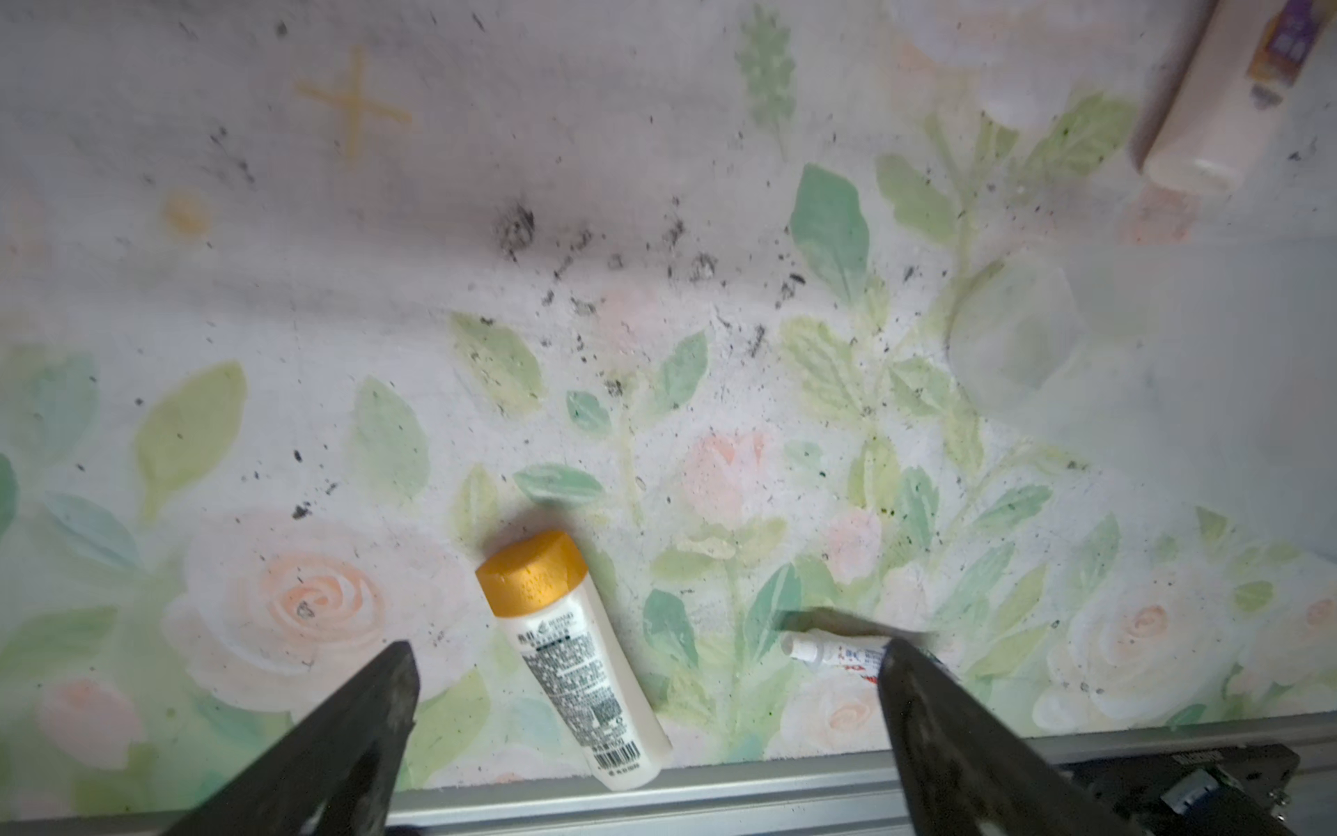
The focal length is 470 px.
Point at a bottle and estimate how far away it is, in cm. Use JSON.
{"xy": [536, 582], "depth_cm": 17.9}
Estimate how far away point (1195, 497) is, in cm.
26.5
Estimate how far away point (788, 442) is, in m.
0.209
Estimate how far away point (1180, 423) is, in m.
0.249
